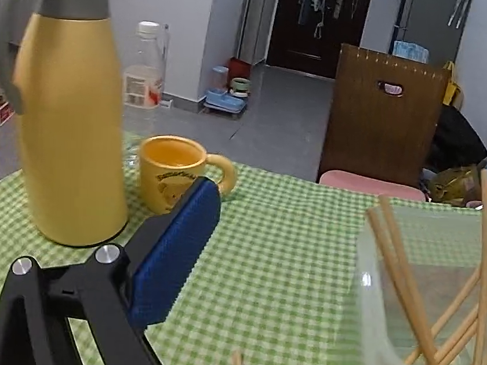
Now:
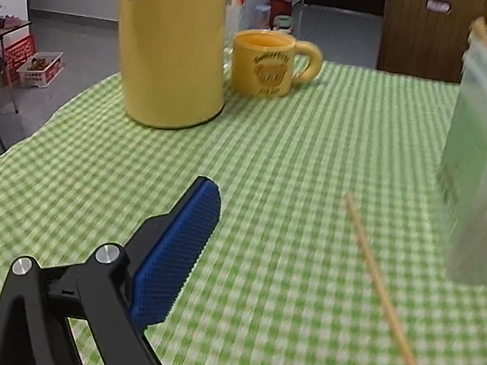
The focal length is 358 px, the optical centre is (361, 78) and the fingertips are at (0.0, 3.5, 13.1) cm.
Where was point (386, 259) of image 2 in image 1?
out of view
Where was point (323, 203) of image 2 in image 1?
[210, 359]
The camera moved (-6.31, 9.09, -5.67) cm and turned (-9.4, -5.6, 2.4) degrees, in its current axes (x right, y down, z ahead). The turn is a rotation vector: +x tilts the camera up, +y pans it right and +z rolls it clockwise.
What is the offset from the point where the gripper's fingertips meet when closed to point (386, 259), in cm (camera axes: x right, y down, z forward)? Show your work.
In image 1: out of view, so can't triangulate
Depth ≈ 26.9 cm
Right of the camera ≈ 2.1 cm
Down from the camera ≈ 15.0 cm
Offset = (right, down, depth) - fingertips = (2.1, 15.0, 26.9) - (0.0, 3.5, 13.1) = (2.1, 11.5, 13.8) cm
Would closing now pinch that exact spot? no
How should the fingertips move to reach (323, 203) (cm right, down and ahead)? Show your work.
In image 1: (210, 359)
Lens distortion: too large to triangulate
Depth ≈ 32.3 cm
Right of the camera ≈ -3.6 cm
Down from the camera ≈ 11.8 cm
Offset = (right, down, depth) - fingertips = (-3.6, 11.8, 32.3) - (0.0, 3.5, 13.1) = (-3.6, 8.3, 19.2) cm
Would closing now pinch that exact spot? no
